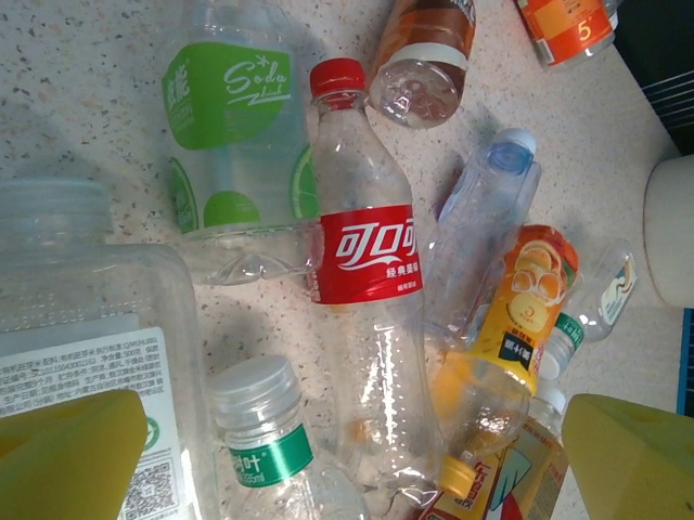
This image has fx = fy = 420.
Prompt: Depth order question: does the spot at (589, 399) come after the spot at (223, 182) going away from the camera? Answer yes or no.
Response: no

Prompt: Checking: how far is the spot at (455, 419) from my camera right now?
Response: 27.3 cm or so.

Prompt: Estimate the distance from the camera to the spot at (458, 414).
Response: I'd say 27.3 cm.

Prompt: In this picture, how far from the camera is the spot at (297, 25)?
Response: Roughly 25.3 cm from the viewpoint.

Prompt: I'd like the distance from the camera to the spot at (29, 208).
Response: 13.7 cm, roughly.

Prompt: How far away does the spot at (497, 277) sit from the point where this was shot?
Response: Depth: 29.1 cm.

